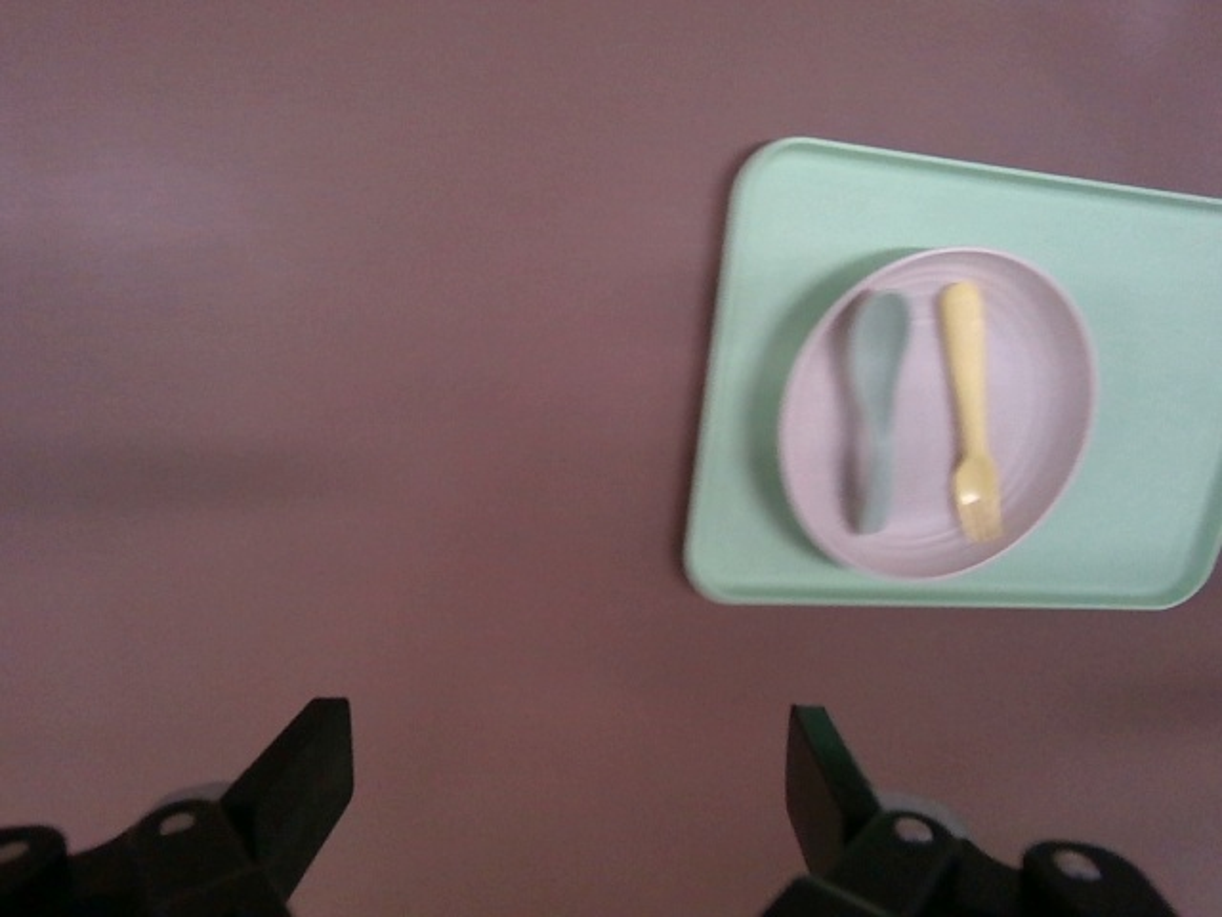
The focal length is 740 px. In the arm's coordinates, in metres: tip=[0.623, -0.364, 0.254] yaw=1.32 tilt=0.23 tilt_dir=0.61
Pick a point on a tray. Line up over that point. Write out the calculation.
Tray: at (825, 211)
Spot straight below the gripper: (515, 471)
Offset right in the picture ≈ 0.174 m
Offset up in the picture ≈ 0.138 m
Picture right, in the arm's axes = (cos(yaw), sin(yaw)) = (cos(1.32), sin(1.32)) = (0.248, 0.969)
Picture up, in the arm's axes = (-sin(yaw), cos(yaw)) = (-0.969, 0.248)
Move = offset right × picture right + offset up × picture up = 0.174 × (0.248, 0.969) + 0.138 × (-0.969, 0.248) = (-0.091, 0.203) m
New position = tip + move = (0.623, -0.364) + (-0.091, 0.203) = (0.532, -0.161) m
Length of the move = √((-0.091)² + 0.203²) = 0.222 m
Already lined up (within 0.02 m)? 0.222 ≥ 0.02, so no
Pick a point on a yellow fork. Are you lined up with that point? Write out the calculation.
Yellow fork: at (974, 486)
Spot straight below the gripper: (515, 471)
Offset right in the picture ≈ 0.277 m
Offset up in the picture ≈ -0.023 m
Picture right, in the arm's axes = (cos(yaw), sin(yaw)) = (cos(1.32), sin(1.32)) = (0.248, 0.969)
Picture up, in the arm's axes = (-sin(yaw), cos(yaw)) = (-0.969, 0.248)
Move = offset right × picture right + offset up × picture up = 0.277 × (0.248, 0.969) + (-0.023) × (-0.969, 0.248) = (0.091, 0.263) m
New position = tip + move = (0.623, -0.364) + (0.091, 0.263) = (0.714, -0.101) m
Length of the move = √(0.091² + 0.263²) = 0.278 m
Lined up (within 0.02 m)? 0.278 ≥ 0.02, so no
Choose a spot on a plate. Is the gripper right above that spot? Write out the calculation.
Plate: at (1037, 342)
Spot straight below the gripper: (515, 471)
Offset right in the picture ≈ 0.316 m
Offset up in the picture ≈ 0.062 m
Picture right, in the arm's axes = (cos(yaw), sin(yaw)) = (cos(1.32), sin(1.32)) = (0.248, 0.969)
Picture up, in the arm's axes = (-sin(yaw), cos(yaw)) = (-0.969, 0.248)
Move = offset right × picture right + offset up × picture up = 0.316 × (0.248, 0.969) + 0.062 × (-0.969, 0.248) = (0.018, 0.322) m
New position = tip + move = (0.623, -0.364) + (0.018, 0.322) = (0.641, -0.042) m
Length of the move = √(0.018² + 0.322²) = 0.323 m
Lined up (within 0.02 m)? 0.323 ≥ 0.02, so no
